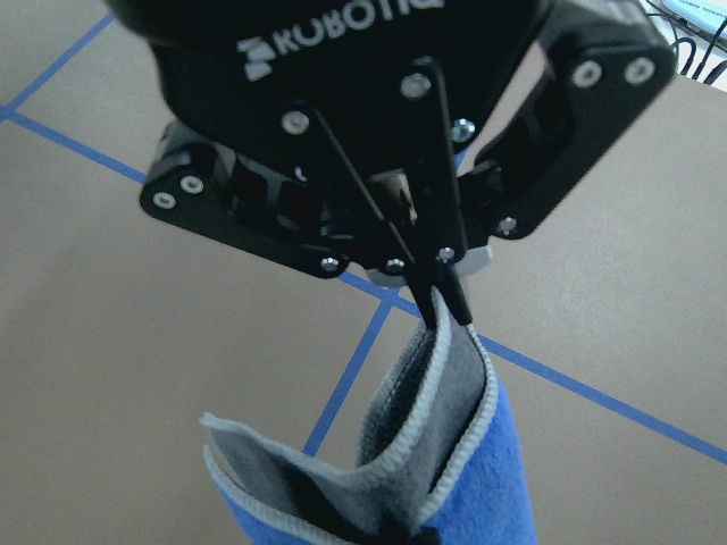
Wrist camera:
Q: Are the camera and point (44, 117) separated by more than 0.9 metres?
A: Nope
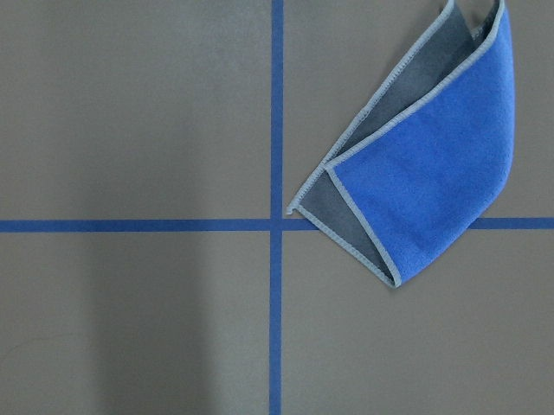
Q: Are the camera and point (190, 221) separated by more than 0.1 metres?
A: Yep
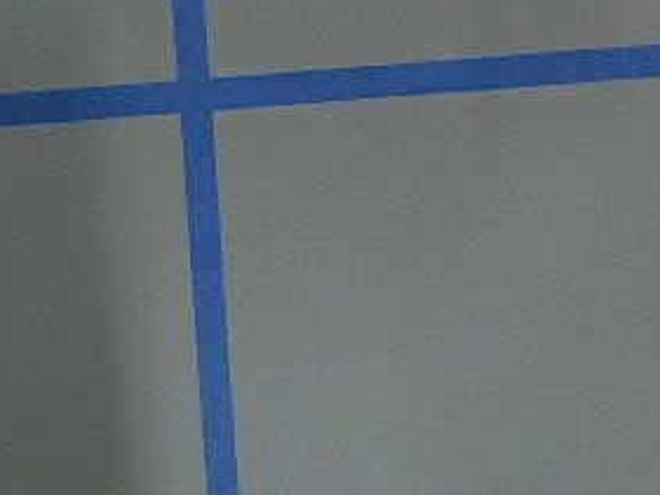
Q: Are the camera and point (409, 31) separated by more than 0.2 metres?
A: Yep
